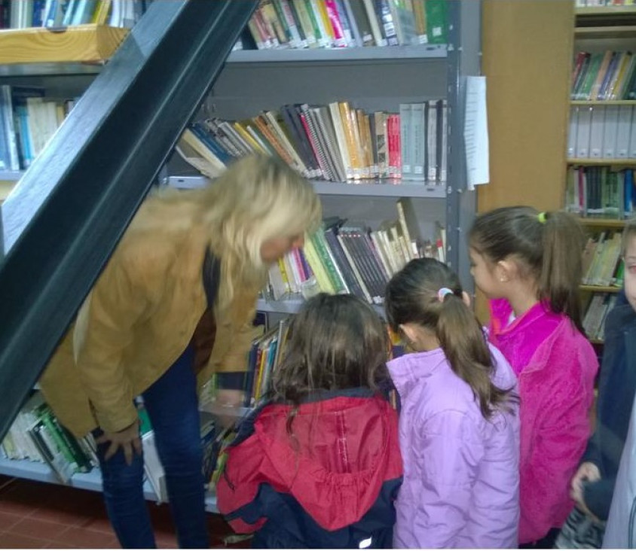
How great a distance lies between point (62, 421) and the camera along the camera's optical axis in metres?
1.44

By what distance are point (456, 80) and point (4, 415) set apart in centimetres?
146

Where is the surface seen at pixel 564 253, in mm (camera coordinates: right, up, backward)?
(549, 49, -1396)

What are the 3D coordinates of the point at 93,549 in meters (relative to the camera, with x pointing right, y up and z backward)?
(-0.73, -0.90, -2.05)

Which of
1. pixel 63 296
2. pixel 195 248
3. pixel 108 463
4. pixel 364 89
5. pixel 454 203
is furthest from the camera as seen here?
pixel 364 89

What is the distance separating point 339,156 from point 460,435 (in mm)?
1010

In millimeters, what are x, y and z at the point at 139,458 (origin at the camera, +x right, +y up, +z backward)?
(-408, -420, -1437)

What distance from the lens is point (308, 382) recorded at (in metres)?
1.27

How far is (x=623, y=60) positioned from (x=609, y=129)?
1.09ft

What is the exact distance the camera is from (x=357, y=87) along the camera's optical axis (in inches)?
84.6

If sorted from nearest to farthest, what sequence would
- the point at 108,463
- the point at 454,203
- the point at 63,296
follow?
the point at 63,296 → the point at 108,463 → the point at 454,203

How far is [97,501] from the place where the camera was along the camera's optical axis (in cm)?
237

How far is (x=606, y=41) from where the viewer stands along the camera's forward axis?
3.18 meters

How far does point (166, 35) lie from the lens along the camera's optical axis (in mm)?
605

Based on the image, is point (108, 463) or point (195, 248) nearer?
point (195, 248)

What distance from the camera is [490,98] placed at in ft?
6.23

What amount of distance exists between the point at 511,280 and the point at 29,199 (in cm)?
114

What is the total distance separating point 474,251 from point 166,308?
720 mm

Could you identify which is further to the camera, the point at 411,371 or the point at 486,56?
the point at 486,56

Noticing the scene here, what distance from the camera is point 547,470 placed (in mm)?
1376

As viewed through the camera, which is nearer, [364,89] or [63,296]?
[63,296]

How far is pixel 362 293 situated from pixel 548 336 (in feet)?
2.30

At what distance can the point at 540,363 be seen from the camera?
132cm
